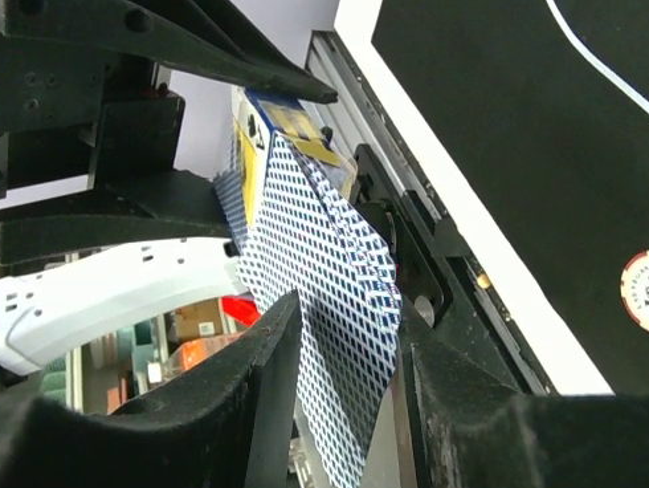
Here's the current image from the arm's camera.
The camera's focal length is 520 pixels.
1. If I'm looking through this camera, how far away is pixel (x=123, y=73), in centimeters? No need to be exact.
Approximately 23 centimetres
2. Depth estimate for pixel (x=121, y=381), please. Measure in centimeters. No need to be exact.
Approximately 229 centimetres
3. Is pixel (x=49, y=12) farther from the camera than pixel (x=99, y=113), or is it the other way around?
Pixel (x=99, y=113)
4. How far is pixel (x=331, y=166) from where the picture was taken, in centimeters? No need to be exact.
Approximately 17 centimetres
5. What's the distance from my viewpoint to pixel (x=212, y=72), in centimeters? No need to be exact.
Approximately 19 centimetres
